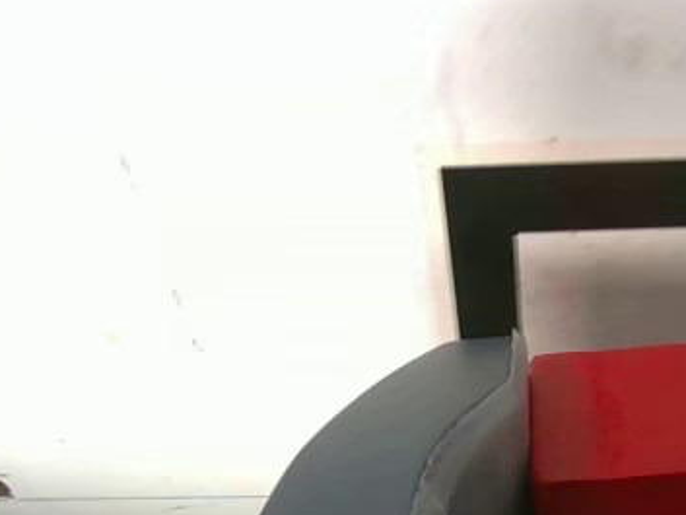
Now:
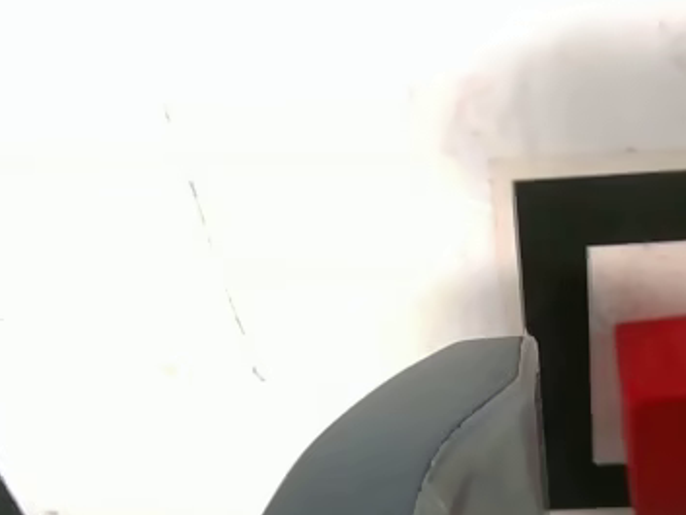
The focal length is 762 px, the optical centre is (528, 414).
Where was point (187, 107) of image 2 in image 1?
[112, 85]
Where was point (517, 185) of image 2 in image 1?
[445, 172]
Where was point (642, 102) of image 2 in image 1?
[565, 92]
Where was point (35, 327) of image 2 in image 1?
out of view
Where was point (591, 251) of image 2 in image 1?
[519, 238]
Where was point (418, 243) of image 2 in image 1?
[348, 225]
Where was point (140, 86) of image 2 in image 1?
[64, 62]
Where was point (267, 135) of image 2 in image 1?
[194, 114]
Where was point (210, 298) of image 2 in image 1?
[146, 272]
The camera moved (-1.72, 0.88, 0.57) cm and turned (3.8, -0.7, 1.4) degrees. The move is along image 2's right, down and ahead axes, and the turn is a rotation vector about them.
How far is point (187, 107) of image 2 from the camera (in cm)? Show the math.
Match in image 1: (112, 85)
Lens distortion: small
Without the rotation = (112, 85) rotated by (-3.8, 0.7, -1.4) degrees = (127, 155)
Disparity in x = 127 - 187 = -60 px
Pixels from centre = 127 - 528 = -401 px
Depth = (focal length · move right - pixels from centre · move ahead) / disparity = (762 · (-1.72) - (-401) · 0.57) / (-60) = (-1310.64 - (-228.57)) / (-60) = -1082.07 / (-60) = 18.0 cm
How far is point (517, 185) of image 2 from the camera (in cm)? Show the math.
Match in image 1: (445, 172)
Lens distortion: small
Without the rotation = (445, 172) rotated by (-3.8, 0.7, -1.4) degrees = (451, 229)
Disparity in x = 451 - 517 = -66 px
Pixels from centre = 451 - 528 = -77 px
Depth = (focal length · move right - pixels from centre · move ahead) / disparity = (762 · (-1.72) - (-77) · 0.57) / (-66) = (-1310.64 - (-43.89)) / (-66) = -1266.75 / (-66) = 19.2 cm
